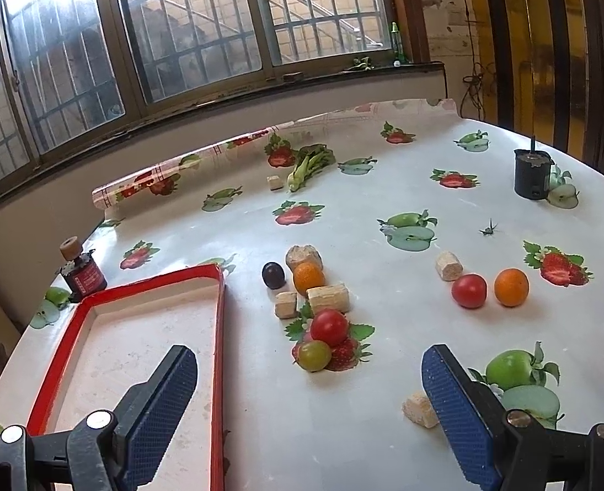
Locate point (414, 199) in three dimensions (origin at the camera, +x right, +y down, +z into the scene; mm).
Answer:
(167, -68, 483)

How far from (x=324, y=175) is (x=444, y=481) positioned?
1.771ft

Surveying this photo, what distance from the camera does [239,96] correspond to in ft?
4.311

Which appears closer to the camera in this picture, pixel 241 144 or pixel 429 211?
pixel 429 211

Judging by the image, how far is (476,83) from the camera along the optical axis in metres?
1.354

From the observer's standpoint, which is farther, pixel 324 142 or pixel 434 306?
pixel 324 142

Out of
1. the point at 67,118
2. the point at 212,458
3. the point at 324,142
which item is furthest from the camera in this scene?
the point at 67,118

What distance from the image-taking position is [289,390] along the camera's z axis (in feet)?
0.843

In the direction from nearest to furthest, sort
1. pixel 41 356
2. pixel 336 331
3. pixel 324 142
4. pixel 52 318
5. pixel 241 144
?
pixel 336 331 → pixel 41 356 → pixel 52 318 → pixel 241 144 → pixel 324 142

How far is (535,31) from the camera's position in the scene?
95.1cm

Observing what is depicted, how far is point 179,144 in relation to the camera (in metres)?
1.378

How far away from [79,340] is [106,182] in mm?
1294

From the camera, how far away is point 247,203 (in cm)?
59.4

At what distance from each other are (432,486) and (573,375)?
0.148 metres

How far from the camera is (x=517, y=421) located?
2.51 inches

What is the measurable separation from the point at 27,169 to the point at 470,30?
2345mm

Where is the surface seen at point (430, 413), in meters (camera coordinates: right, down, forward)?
(0.085, 0.110, 0.193)

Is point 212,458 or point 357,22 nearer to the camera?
point 212,458

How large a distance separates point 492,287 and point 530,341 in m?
0.077

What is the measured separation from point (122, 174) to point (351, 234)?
133.9 cm

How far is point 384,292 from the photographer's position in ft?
1.093

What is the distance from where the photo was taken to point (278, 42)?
4.503ft

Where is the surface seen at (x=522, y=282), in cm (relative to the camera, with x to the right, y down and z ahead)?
(20.2, 3.2, 26.4)
